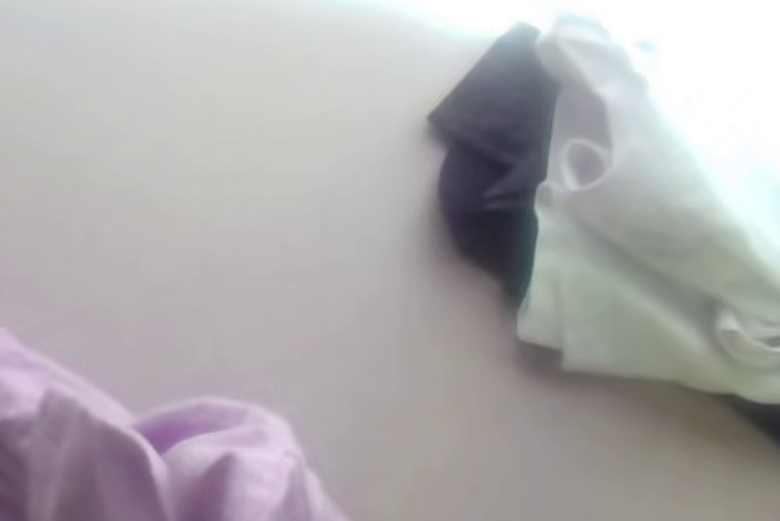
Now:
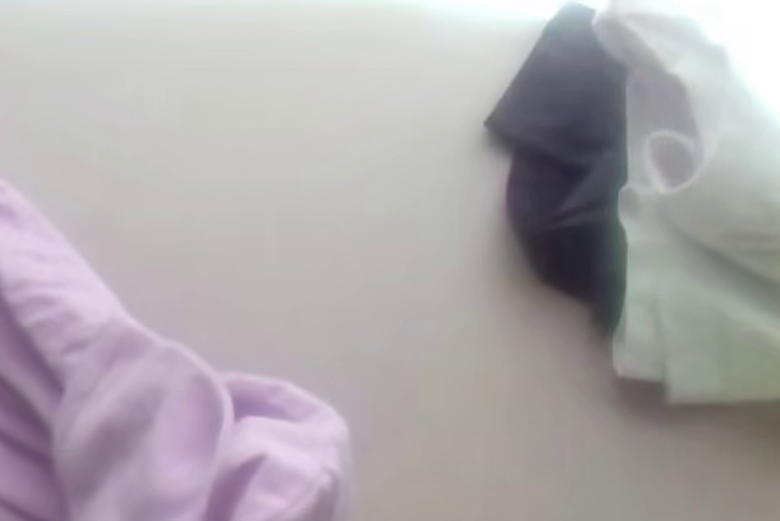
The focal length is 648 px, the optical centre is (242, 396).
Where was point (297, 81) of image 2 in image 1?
[266, 61]
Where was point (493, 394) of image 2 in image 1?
[409, 343]
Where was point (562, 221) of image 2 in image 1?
[485, 205]
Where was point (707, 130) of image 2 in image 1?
[619, 142]
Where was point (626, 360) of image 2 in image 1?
[528, 328]
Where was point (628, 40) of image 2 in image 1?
[564, 62]
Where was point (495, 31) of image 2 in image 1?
[449, 39]
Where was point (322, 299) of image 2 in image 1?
[267, 249]
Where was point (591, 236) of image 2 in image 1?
[509, 219]
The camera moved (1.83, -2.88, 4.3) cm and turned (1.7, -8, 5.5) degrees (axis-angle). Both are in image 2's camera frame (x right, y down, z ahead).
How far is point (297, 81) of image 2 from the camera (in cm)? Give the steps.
In image 1: (266, 61)
Lens distortion: too large to triangulate
Estimated depth ≈ 38.3 cm
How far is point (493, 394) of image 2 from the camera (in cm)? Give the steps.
In image 1: (409, 343)
Lens distortion: too large to triangulate
Estimated depth ≈ 29.5 cm
